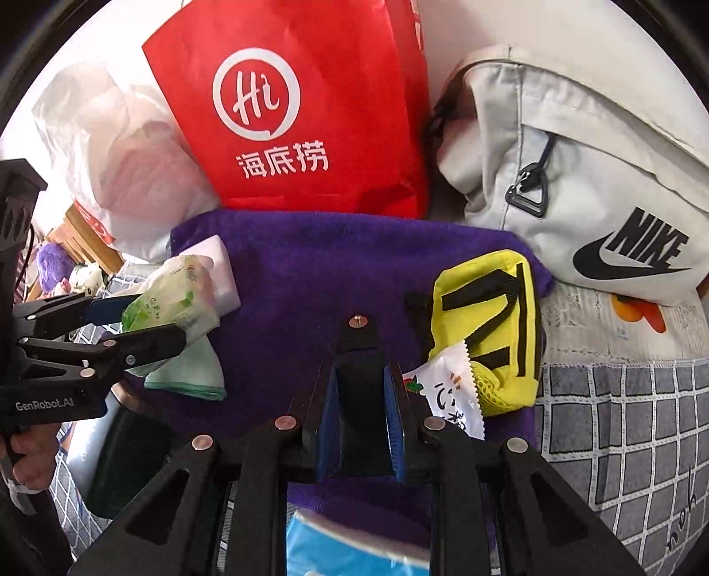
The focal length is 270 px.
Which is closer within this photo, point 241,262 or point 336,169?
point 336,169

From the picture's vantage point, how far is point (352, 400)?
11.4cm

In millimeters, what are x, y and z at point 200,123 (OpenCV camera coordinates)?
(-152, -169, 185)

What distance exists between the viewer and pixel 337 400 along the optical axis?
0.357ft

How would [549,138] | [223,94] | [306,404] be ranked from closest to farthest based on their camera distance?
[306,404], [549,138], [223,94]

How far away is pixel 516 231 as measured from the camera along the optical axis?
17.9 cm

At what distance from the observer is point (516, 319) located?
13.5 cm

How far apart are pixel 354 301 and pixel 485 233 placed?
0.12 meters

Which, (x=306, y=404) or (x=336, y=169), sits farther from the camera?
(x=336, y=169)

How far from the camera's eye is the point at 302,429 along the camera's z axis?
2.84 inches

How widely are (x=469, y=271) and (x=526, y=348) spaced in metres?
0.07

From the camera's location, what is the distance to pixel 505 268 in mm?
155

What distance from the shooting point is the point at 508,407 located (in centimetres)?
11.0

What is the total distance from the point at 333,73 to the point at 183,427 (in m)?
0.26

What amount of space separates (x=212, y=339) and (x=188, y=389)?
56mm

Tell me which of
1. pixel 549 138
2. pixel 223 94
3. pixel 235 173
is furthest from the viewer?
pixel 235 173

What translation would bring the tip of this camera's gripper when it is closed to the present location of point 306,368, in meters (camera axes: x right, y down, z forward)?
(-0.040, 0.011, 0.059)

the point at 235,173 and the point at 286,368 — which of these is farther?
the point at 235,173

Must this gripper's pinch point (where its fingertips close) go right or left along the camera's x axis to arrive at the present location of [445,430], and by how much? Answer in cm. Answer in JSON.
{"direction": "right", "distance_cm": 2.4}

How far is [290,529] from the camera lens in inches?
3.38

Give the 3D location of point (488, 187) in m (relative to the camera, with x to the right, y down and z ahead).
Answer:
(0.100, -0.089, 0.184)

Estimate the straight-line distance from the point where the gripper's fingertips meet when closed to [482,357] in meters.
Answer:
0.07

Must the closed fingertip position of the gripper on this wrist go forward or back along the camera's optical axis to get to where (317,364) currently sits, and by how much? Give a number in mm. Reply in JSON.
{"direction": "forward", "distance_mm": 60}

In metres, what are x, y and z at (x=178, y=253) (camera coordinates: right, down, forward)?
(-0.208, -0.056, 0.260)

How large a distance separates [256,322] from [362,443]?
0.15m

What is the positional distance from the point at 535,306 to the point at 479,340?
0.130 feet

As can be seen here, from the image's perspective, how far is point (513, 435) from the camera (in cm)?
11.3
